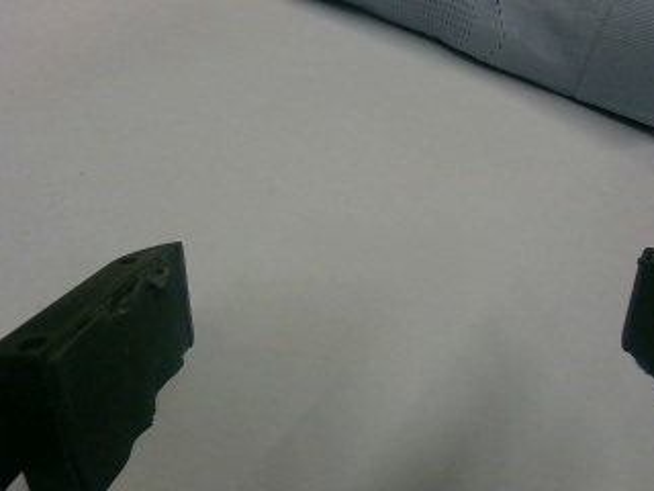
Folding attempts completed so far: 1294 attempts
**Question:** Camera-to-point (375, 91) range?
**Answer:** roughly 249 mm

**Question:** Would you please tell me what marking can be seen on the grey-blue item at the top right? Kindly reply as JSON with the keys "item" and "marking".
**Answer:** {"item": "grey-blue fabric-like item", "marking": "rows of small dark dots or holes"}

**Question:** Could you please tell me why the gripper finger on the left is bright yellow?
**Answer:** The gripper finger on the left is actually dark, close to black, rather than bright yellow.

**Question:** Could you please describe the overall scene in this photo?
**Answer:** The photo looks down on a plain, pale surface with soft shadows across its lower part. Dark gripper fingers reach in from the left and right edges. A grey-blue item that looks like fabric lies across the top right corner.

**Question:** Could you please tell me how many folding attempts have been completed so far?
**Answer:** 1294 attempts

